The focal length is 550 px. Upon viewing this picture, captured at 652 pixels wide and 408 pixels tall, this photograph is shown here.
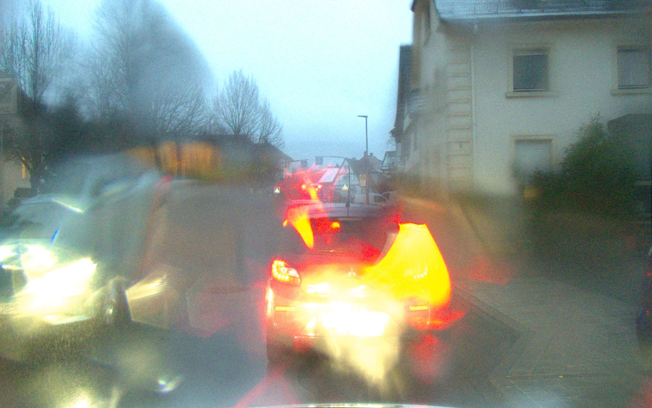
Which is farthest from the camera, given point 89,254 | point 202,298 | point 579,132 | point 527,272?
point 579,132

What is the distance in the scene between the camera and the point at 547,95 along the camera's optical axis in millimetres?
16514

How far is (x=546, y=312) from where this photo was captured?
725cm

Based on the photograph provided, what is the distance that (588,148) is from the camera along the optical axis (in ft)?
47.8

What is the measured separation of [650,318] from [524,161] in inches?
533

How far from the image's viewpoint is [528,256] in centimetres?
1433

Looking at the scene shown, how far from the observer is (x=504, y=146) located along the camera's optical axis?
16.6 m

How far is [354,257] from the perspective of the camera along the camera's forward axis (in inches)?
192

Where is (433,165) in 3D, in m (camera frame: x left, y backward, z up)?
(-3.77, -20.29, 1.24)

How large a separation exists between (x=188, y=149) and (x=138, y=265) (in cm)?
2292

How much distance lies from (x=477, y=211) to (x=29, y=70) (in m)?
12.4

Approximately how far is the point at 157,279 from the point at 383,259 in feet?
15.4

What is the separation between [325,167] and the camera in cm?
6309

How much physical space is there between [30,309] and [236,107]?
41.8 meters

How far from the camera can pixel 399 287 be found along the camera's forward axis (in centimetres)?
488

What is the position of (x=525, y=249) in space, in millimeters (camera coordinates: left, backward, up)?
(-5140, -14497, -1225)

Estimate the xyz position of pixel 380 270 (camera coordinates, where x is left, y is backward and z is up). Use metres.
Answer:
(-0.44, -4.90, -0.60)

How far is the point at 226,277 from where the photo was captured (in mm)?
10625

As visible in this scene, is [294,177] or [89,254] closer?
[89,254]

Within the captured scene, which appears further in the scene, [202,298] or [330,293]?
[202,298]

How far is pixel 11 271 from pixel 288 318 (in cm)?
338

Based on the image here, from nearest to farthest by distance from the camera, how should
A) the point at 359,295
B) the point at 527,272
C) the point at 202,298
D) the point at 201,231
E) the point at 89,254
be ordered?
the point at 359,295 → the point at 89,254 → the point at 202,298 → the point at 527,272 → the point at 201,231

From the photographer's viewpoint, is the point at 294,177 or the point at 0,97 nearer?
the point at 0,97
